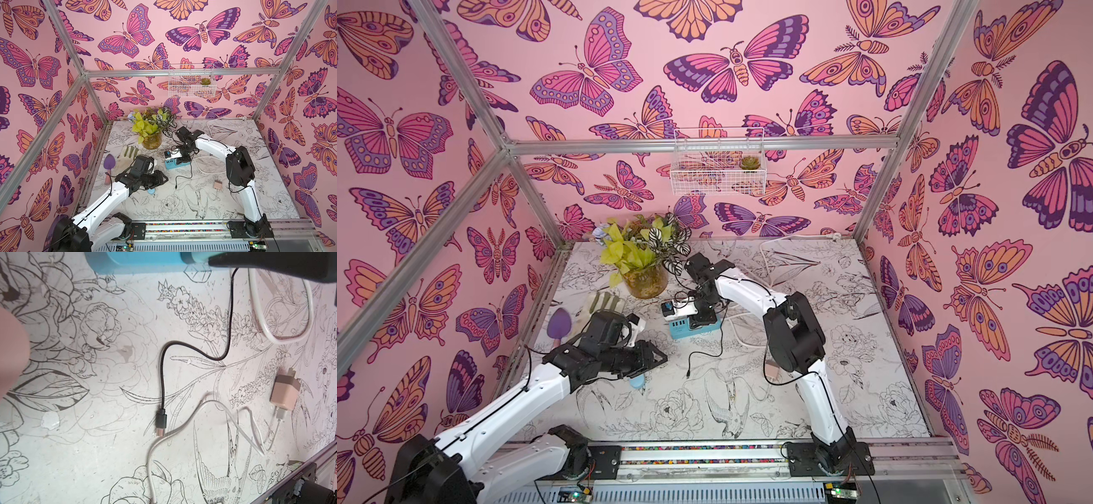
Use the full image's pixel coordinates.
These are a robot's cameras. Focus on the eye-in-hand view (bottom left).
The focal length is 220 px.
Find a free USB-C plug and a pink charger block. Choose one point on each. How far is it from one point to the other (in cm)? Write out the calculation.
Free USB-C plug: at (161, 420), depth ≈ 20.5 cm
Pink charger block: at (284, 394), depth ≈ 33.5 cm
Offset in the image plane ≈ 17.1 cm
Depth offset = 33.5 - 20.5 = 13.0 cm
Distance = √(offset in the image plane² + depth offset²) = √(17.1² + 13.0²) = 21.5 cm
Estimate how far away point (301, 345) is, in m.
0.399
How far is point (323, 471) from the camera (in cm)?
59.5
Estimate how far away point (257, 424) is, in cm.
33.4
